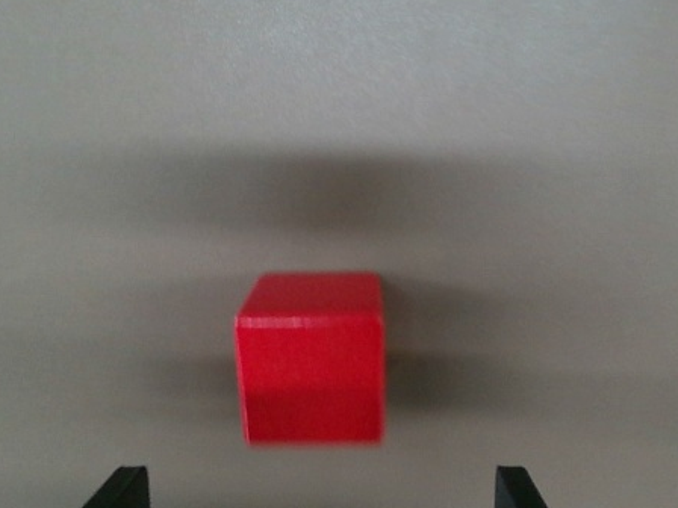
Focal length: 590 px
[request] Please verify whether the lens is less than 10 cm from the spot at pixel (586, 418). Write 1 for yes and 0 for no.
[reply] 0
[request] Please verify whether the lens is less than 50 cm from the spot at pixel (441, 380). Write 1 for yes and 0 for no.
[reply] 1
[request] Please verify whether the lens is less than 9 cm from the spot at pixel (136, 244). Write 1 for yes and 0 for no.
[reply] 0
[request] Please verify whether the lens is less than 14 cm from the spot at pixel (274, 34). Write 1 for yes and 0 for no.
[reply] 0
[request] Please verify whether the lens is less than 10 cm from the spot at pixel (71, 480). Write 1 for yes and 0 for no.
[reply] 0
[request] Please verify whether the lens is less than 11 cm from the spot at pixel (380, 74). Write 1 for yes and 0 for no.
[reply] 0
